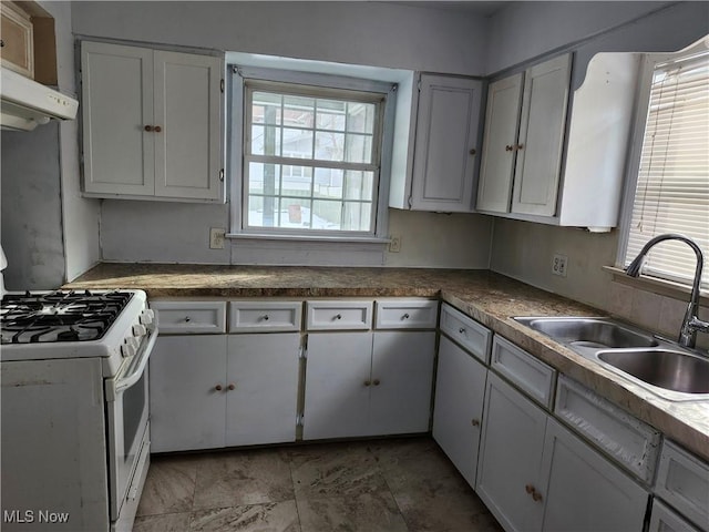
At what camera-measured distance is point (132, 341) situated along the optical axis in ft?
5.56

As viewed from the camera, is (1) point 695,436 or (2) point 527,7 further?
(2) point 527,7

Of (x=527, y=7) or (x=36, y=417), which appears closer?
(x=36, y=417)

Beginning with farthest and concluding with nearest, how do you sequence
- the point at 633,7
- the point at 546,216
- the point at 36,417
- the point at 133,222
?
the point at 133,222 → the point at 546,216 → the point at 633,7 → the point at 36,417

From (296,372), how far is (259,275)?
0.54 meters

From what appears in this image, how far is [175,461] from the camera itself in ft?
7.67

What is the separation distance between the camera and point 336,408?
97.1 inches

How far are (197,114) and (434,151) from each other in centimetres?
127

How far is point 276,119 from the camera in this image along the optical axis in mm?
2781

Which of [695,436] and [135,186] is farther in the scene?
[135,186]

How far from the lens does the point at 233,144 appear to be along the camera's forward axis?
271cm

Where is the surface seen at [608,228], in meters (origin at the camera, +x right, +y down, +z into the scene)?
(1.11, -0.16, 2.10)

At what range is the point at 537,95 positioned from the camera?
88.0 inches

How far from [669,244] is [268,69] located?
213 cm

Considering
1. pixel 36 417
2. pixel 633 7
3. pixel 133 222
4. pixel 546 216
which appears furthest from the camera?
pixel 133 222

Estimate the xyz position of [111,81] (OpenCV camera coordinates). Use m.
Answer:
(-1.15, -0.87, 2.26)

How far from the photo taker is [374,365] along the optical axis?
247 centimetres

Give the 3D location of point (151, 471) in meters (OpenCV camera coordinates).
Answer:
(-0.96, 0.97, 2.25)

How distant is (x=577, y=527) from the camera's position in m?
1.49

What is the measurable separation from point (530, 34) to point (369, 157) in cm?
108

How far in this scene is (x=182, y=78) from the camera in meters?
2.33

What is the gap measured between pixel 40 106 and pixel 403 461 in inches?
85.2

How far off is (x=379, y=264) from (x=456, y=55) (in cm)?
126
